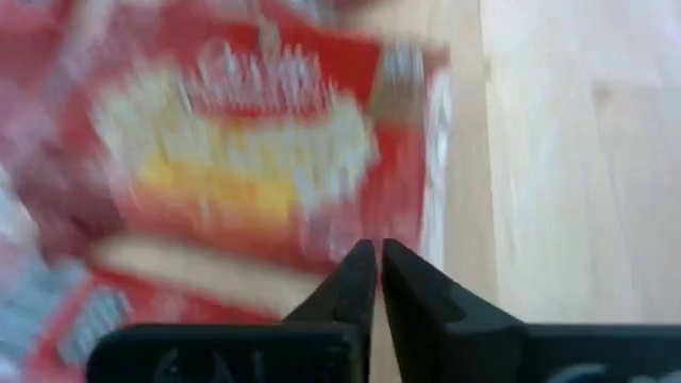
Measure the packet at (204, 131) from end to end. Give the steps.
Real span ≈ 17.4 cm
Endpoints: (67, 109), (441, 170)
Apparent span = √((441 - 67)² + (170 - 109)²) = 379 px
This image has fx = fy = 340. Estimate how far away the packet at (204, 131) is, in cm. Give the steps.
Distance from the camera = focal length × real span / apparent span = 340 × 17.4 / 379 = 15.6 cm
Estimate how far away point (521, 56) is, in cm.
16.6
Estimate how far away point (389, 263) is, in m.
0.089
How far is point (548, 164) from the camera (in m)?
0.142
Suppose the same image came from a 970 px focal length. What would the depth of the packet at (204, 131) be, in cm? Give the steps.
Distance from the camera = focal length × real span / apparent span = 970 × 17.4 / 379 = 44.5 cm
